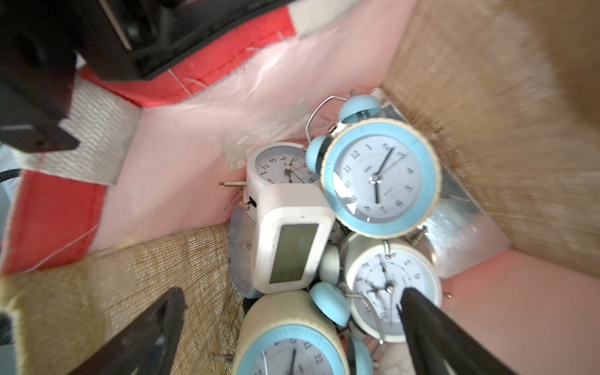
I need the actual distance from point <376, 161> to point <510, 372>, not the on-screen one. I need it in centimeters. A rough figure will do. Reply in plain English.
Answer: Point <376, 161> and point <510, 372> sit about 12 centimeters from each other.
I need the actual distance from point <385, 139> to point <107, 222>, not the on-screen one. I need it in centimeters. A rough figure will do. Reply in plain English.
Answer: Point <385, 139> and point <107, 222> sit about 17 centimeters from each other.
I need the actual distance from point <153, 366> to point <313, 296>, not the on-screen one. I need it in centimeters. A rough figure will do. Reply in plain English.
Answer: Point <153, 366> and point <313, 296> sit about 12 centimeters from each other.
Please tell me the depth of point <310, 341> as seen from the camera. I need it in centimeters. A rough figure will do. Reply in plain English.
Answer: Point <310, 341> sits 16 centimeters from the camera.
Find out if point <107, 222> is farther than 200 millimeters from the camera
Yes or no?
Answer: no
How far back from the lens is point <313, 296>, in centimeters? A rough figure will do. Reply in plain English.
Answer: Point <313, 296> lies at roughly 18 centimeters from the camera.
